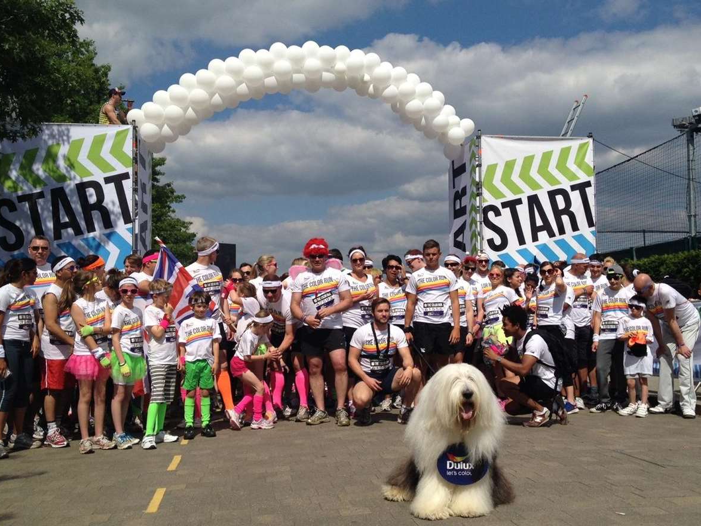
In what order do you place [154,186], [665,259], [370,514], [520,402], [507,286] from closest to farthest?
[370,514] → [520,402] → [507,286] → [665,259] → [154,186]

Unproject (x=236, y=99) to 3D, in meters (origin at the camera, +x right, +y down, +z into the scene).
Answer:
(-2.06, -2.95, 12.65)

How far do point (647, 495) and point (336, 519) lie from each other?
239 centimetres

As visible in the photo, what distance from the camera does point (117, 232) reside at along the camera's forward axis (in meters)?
11.4

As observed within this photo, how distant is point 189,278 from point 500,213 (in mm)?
5925

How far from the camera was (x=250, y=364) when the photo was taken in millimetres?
9167

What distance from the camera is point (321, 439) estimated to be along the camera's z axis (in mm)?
7985

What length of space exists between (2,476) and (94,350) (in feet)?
5.20

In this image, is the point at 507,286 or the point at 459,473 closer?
the point at 459,473

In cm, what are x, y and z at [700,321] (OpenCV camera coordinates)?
(534, 89, 1064)

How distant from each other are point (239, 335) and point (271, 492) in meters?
3.82

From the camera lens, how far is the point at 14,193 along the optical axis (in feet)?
36.9

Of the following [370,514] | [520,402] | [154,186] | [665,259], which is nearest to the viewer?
[370,514]

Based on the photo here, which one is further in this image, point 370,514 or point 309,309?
point 309,309

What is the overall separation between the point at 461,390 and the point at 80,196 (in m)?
8.44

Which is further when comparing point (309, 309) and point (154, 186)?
point (154, 186)

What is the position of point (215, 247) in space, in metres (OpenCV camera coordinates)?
(-1.84, -0.22, 9.55)

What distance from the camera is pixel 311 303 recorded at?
30.3 ft

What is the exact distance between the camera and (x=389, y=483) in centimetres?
541

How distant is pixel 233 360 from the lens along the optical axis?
9051 mm

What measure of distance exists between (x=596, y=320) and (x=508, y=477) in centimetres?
486

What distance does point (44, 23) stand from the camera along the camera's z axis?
37.6ft

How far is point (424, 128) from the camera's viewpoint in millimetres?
13184
